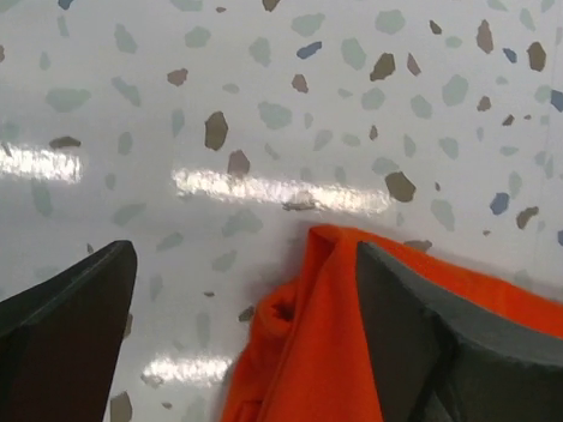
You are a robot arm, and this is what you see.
From the fingertips, the distance to the orange cloth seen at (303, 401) comes to 0.13 m.
